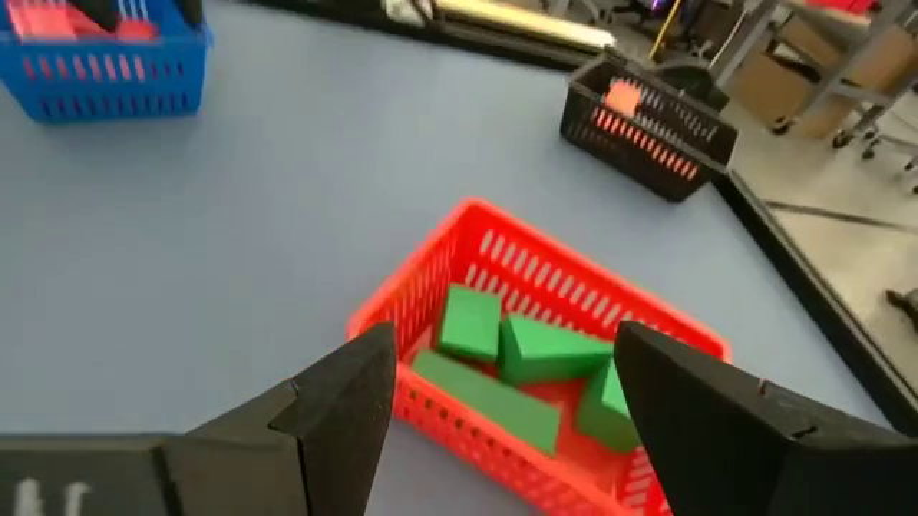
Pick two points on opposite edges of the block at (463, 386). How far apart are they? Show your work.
Actual span ≈ 7.5 cm
Opposite edges: (413, 361), (557, 433)
Span in the image = √((557 − 413)² + (433 − 361)²) = 161 px
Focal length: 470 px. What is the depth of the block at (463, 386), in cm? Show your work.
Distance from the camera = focal length × actual span ÷ span in the image = 470 × 7.5 ÷ 161 = 21.9 cm
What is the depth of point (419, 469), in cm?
20.3
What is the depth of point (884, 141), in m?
3.133
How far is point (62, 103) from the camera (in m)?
0.266
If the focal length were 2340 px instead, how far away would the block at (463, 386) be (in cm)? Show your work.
Distance from the camera = focal length × actual span ÷ span in the image = 2340 × 7.5 ÷ 161 = 109.0 cm
